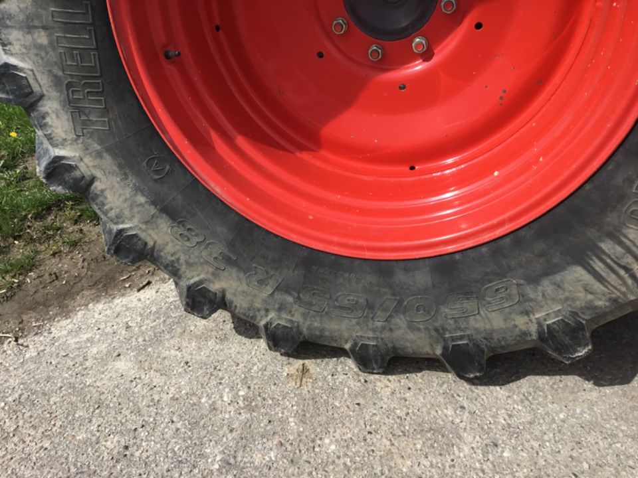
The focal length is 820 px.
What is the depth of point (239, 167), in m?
1.516
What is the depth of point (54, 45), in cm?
140.1
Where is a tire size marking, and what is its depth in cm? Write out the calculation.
Pixel: (410, 305)
Opposite edges: (296, 305), (520, 299)
Size in pixels = sqrt((520 - 296)**2 + (305 - 299)**2) = 224 px
Physical size ~ 41.1 cm
Distance from the camera = focal length * physical size / size in pixels = 820 * 41.1 / 224 = 150.5 cm
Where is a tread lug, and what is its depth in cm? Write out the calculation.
Pixel: (60, 170)
Opposite edges: (36, 148), (86, 191)
Size in pixels = sqrt((86 - 36)**2 + (191 - 148)**2) = 66 px
Physical size ~ 12.0 cm
Distance from the camera = focal length * physical size / size in pixels = 820 * 12.0 / 66 = 149.1 cm
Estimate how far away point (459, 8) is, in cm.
143.4
